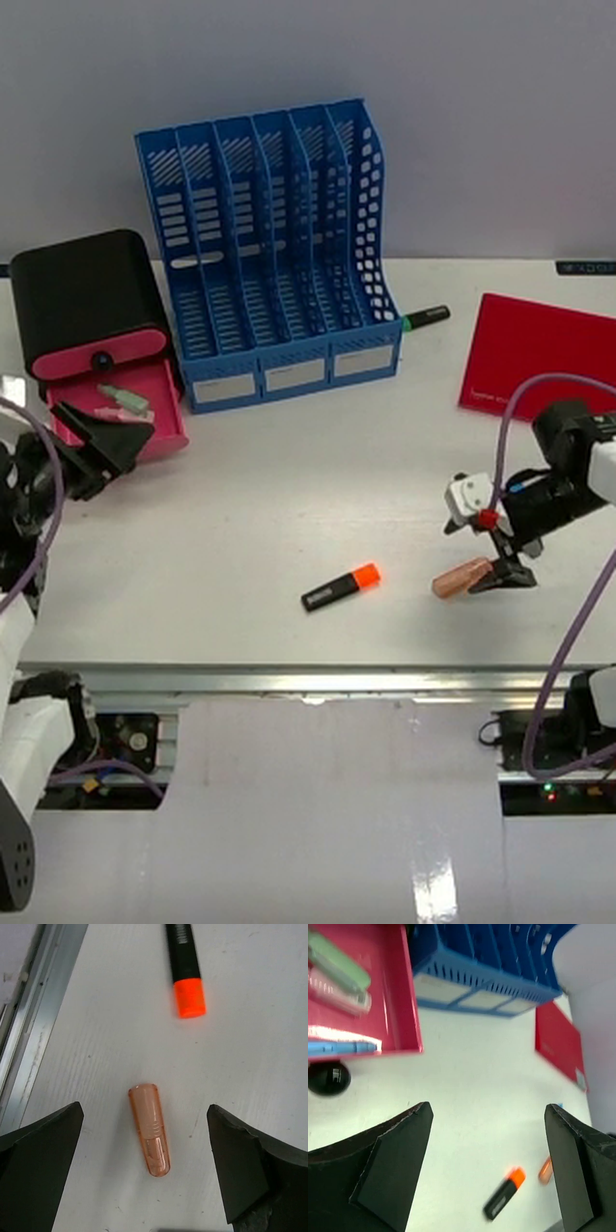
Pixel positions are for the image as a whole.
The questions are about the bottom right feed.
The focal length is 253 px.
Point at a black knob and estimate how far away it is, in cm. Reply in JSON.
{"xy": [326, 1078], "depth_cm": 18.6}
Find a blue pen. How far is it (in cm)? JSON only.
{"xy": [334, 1045], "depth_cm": 19.4}
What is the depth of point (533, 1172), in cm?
50.6
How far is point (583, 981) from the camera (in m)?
0.903
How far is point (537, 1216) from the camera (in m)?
0.485
